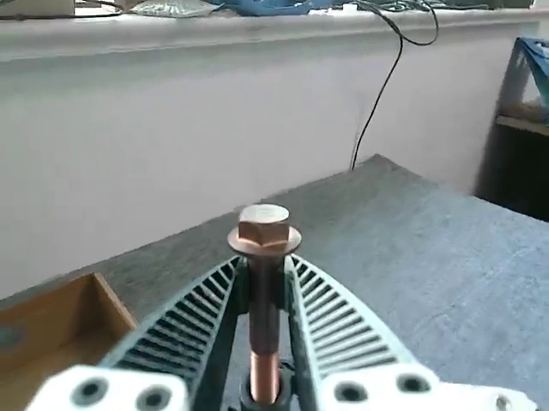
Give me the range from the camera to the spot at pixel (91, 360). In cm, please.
33.9 cm

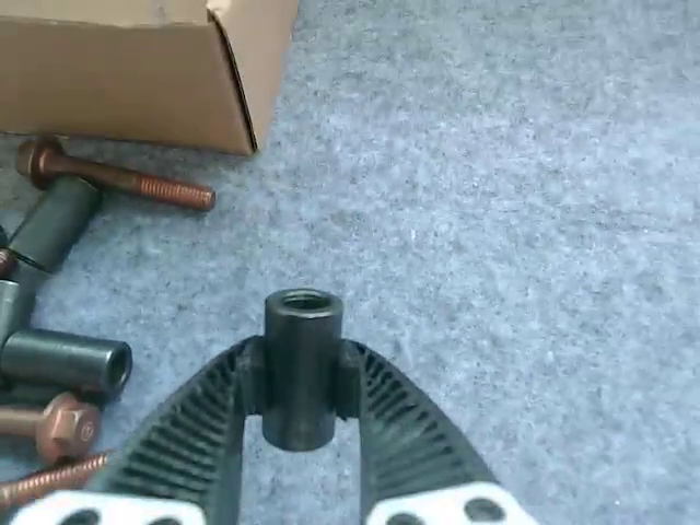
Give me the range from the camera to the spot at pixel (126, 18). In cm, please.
14.0 cm

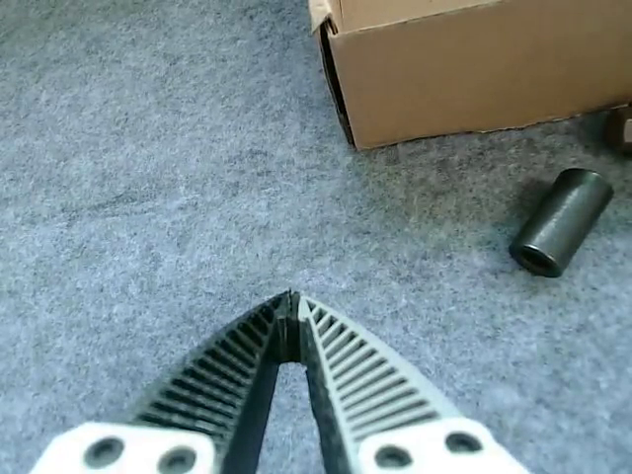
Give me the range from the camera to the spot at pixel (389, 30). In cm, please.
12.9 cm

